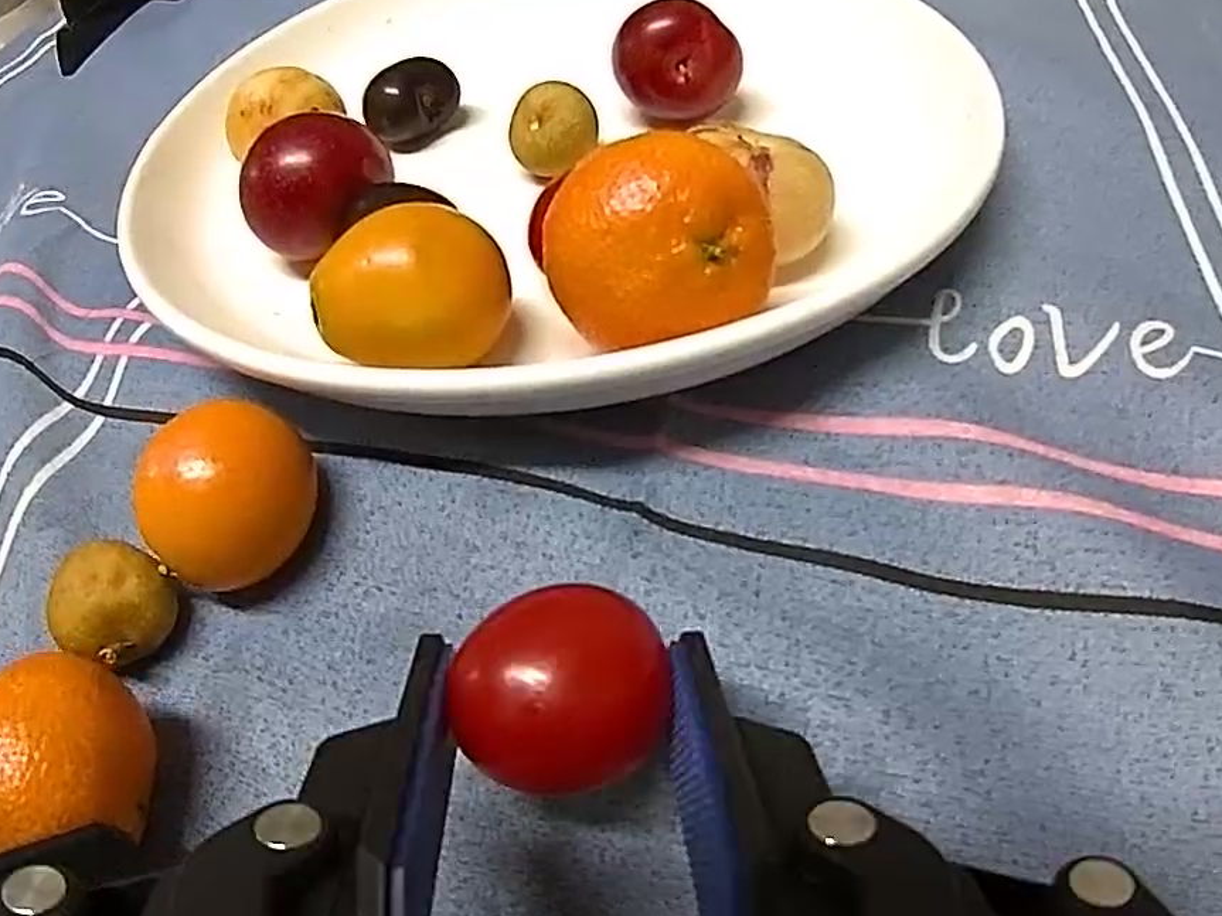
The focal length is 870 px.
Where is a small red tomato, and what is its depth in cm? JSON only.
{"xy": [560, 688], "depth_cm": 10.4}
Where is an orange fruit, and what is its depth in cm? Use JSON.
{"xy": [55, 752], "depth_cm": 11.6}
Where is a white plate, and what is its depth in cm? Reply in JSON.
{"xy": [850, 68], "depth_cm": 24.9}
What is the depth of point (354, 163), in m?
0.209
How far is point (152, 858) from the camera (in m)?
0.135
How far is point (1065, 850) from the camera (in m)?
0.110
